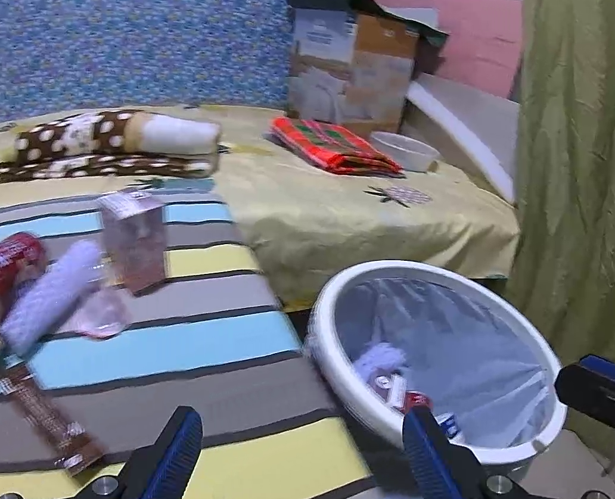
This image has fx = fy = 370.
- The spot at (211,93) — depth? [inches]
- 54.2 in
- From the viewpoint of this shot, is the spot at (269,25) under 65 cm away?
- No
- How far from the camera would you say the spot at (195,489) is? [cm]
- 14.8 cm
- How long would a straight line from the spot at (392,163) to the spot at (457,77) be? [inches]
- 24.3 in
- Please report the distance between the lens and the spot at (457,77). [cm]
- 122.7 cm
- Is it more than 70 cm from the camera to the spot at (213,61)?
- Yes
